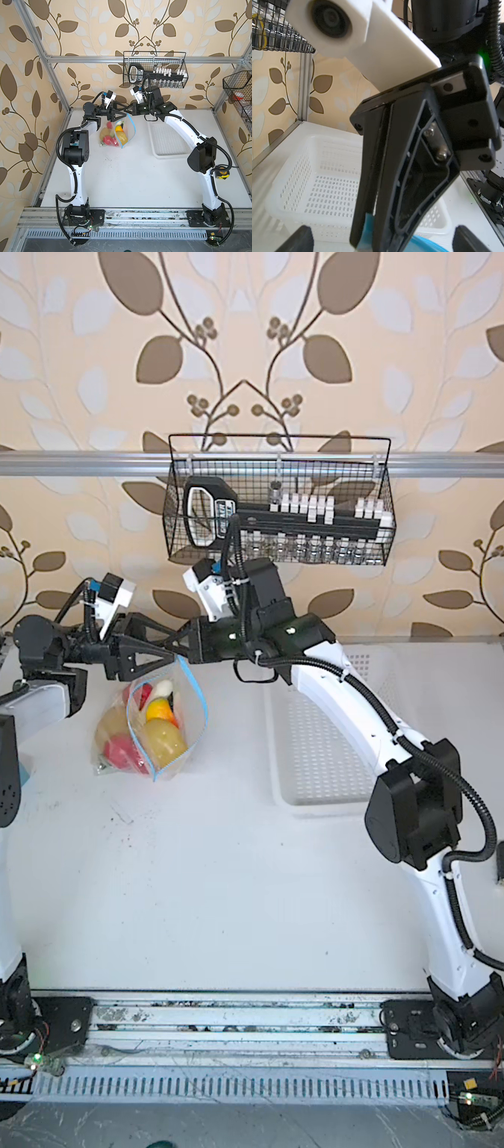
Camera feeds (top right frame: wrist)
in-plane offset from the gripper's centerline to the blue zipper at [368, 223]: Left 0.7 centimetres, up 1.3 centimetres
